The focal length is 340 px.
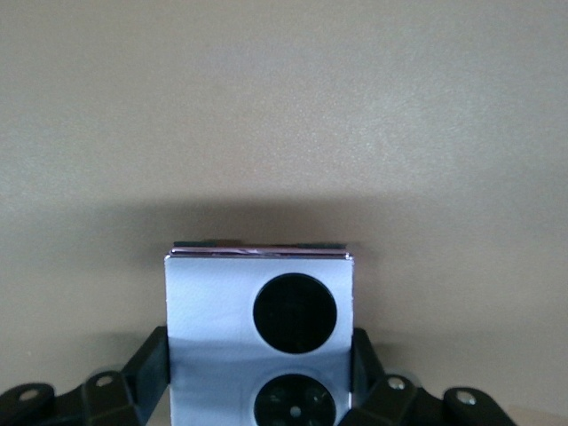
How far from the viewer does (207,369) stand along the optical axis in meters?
0.133

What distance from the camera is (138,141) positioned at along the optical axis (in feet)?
0.481

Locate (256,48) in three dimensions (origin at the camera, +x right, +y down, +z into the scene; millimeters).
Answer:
(-12, -68, 140)

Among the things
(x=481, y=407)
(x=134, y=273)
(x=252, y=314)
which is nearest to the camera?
(x=481, y=407)

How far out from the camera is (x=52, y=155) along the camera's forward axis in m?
0.150

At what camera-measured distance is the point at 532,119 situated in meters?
0.135

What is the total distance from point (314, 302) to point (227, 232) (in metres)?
0.047

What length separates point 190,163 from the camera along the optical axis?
146 mm

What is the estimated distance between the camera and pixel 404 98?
0.138m

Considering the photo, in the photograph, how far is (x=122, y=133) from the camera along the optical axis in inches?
5.78

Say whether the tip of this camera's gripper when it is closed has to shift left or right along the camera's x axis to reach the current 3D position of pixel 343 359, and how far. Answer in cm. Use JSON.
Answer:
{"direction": "right", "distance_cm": 3.3}

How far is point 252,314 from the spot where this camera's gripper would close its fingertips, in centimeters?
3.8

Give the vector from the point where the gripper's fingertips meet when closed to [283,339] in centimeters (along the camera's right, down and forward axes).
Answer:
(1.0, -1.2, -3.3)

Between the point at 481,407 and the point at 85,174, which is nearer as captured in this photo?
the point at 481,407

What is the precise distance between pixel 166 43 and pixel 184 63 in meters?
0.011

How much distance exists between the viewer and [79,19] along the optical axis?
0.144m

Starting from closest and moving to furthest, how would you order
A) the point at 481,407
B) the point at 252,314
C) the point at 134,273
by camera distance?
the point at 481,407, the point at 252,314, the point at 134,273

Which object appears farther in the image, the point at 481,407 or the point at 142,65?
the point at 142,65

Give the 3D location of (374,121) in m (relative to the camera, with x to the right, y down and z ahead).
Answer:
(0.036, -0.038, 0.139)

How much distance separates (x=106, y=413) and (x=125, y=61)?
131 mm

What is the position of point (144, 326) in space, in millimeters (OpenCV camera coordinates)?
(-64, 50, 154)

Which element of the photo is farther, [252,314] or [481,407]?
[252,314]

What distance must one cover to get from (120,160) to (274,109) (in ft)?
0.230

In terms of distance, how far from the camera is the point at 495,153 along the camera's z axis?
0.451ft

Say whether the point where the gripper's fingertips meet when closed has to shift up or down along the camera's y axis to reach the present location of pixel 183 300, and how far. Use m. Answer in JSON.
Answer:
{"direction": "up", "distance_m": 0.026}

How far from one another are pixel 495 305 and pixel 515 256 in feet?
0.072

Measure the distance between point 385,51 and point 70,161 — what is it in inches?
5.57
